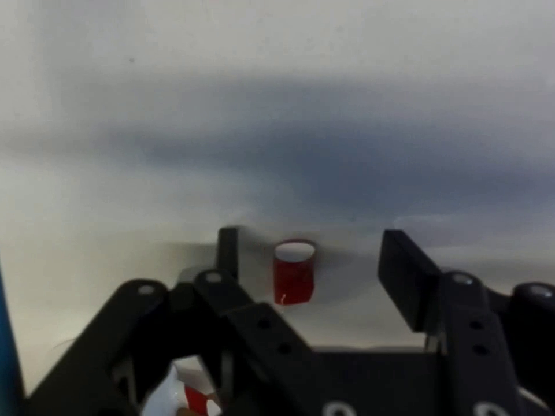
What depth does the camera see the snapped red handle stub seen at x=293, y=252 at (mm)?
178 mm

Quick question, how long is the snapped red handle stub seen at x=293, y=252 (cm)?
2.8 cm

